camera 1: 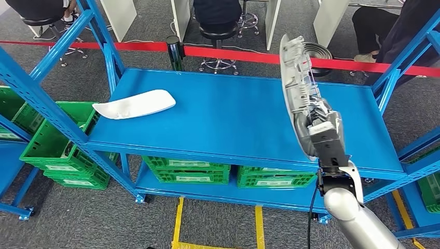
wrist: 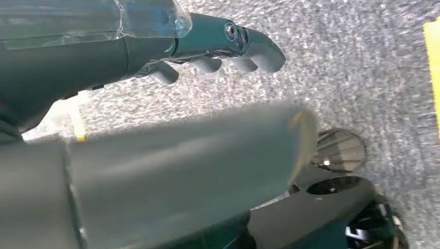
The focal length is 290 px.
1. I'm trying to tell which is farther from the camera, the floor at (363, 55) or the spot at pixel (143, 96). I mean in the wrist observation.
spot at pixel (143, 96)
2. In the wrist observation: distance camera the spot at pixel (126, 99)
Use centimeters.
84.8
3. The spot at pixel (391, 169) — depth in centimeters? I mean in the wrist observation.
57.8
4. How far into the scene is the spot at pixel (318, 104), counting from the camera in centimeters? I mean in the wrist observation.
62.0
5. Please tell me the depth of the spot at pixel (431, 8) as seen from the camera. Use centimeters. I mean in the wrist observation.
51.2
